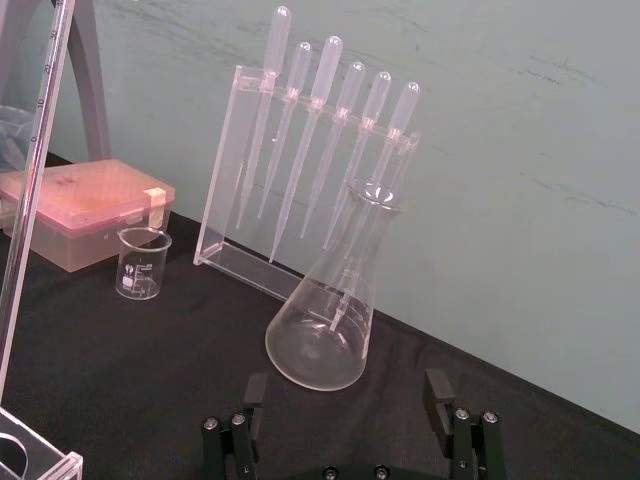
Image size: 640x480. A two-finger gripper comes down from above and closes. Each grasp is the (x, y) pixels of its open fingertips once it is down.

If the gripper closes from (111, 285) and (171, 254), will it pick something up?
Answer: Yes

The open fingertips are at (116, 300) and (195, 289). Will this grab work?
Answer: No

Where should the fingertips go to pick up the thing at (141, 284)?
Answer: [[100, 264], [179, 271]]

